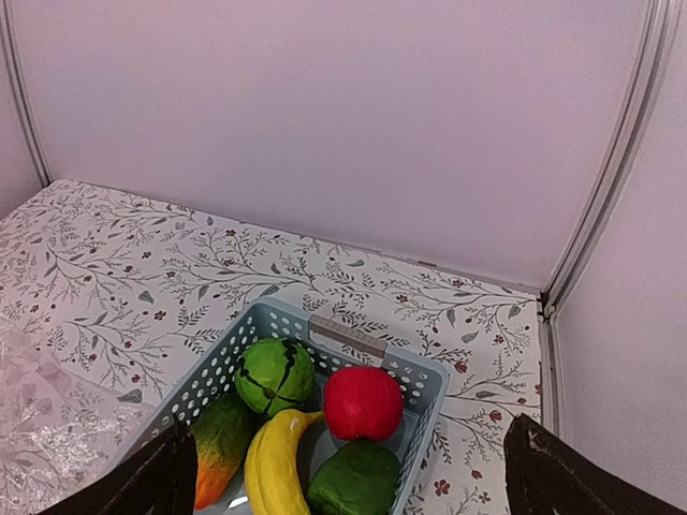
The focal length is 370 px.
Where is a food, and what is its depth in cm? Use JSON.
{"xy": [363, 399], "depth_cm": 29.6}
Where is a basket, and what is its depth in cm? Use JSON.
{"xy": [268, 317], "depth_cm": 37.1}
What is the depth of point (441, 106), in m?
0.421
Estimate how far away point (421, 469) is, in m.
0.310
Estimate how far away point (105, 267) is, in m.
0.505
